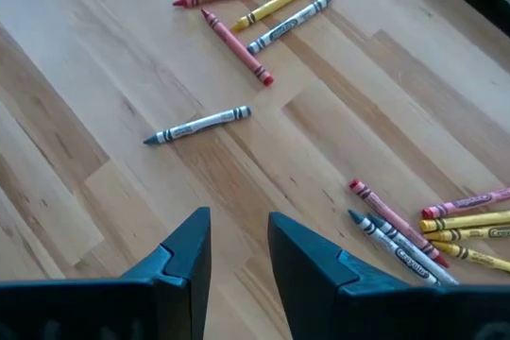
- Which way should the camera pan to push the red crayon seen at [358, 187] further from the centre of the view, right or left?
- Left
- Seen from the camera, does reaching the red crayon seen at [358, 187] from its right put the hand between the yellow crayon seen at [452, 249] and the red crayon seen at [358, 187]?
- Yes
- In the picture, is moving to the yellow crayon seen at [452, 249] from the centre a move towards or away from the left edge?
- Away from
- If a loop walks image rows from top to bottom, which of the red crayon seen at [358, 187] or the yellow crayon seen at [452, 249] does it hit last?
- The yellow crayon
